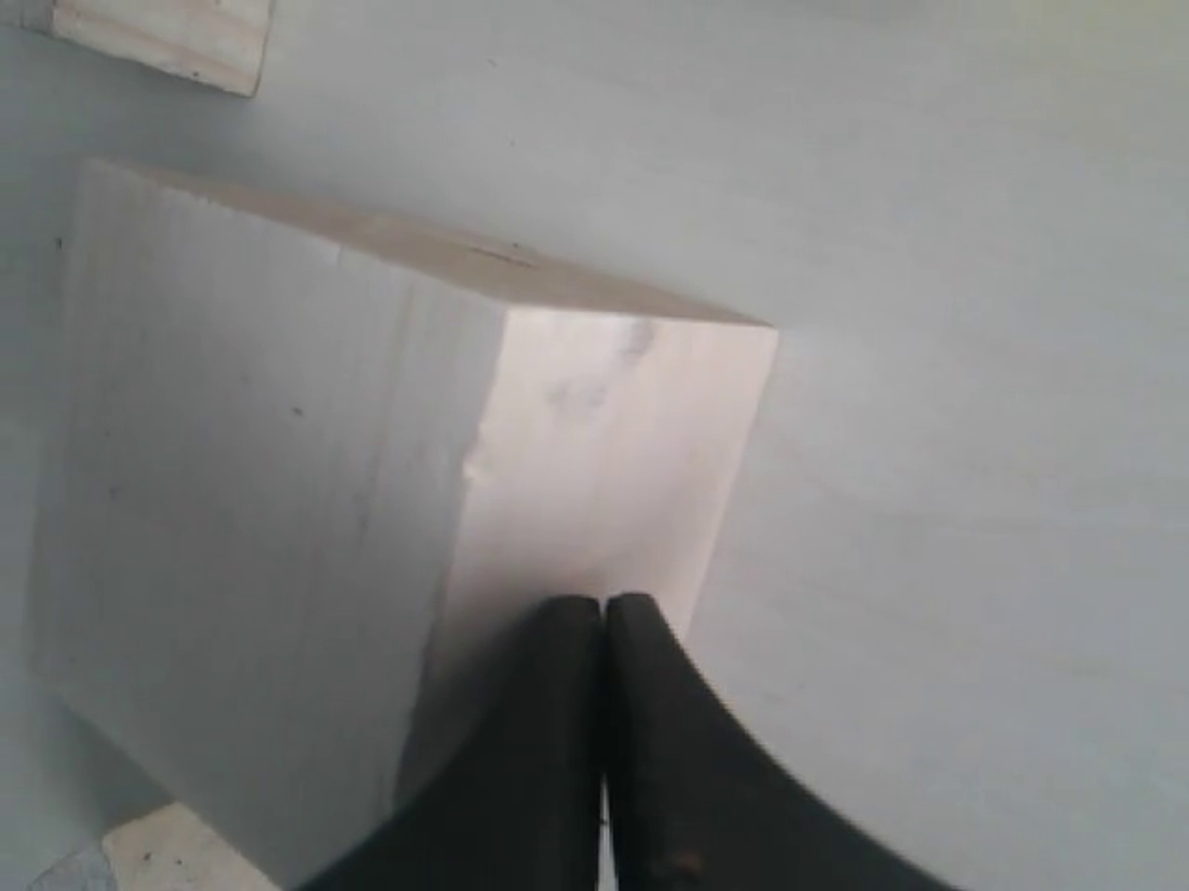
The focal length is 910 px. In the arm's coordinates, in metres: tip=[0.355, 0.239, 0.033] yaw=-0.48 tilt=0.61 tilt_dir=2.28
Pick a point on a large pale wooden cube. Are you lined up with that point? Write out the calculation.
Large pale wooden cube: at (374, 481)
Where the gripper would land if lowered vertically: (761, 562)
Error right in the image ≈ -0.019 m
Error up in the image ≈ 0.026 m
Image right, in the arm's axes = (cos(yaw), sin(yaw)) = (cos(-0.48), sin(-0.48)) = (0.887, -0.462)
Image up, in the arm's axes = (-sin(yaw), cos(yaw)) = (0.462, 0.887)
Move = error right × image right + error up × image up = -0.019 × (0.887, -0.462) + 0.026 × (0.462, 0.887) = (-0.005, 0.032) m
Goal = tip + move = (0.355, 0.239) + (-0.005, 0.032) = (0.350, 0.271) m
Length of the move = √((-0.005)² + 0.032²) = 0.032 m
Lined up (within 0.02 m)? 0.032 ≥ 0.02, so no
